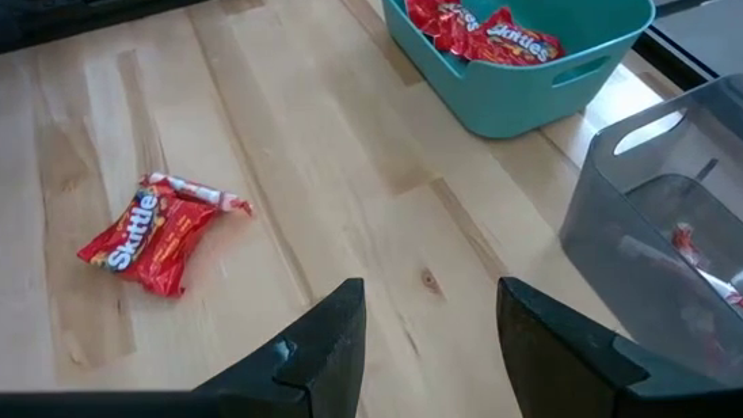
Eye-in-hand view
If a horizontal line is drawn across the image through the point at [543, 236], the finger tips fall below it.
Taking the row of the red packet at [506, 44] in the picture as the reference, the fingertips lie below it.
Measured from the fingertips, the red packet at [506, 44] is 12 in away.
